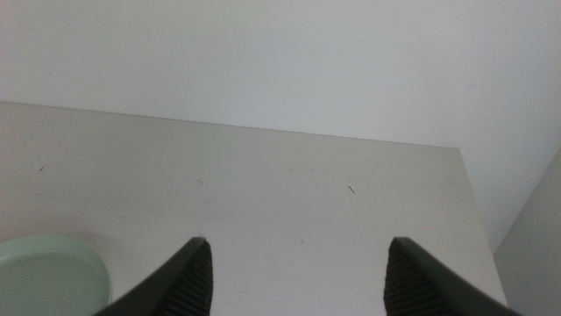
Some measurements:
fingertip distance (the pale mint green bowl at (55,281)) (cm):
41.2
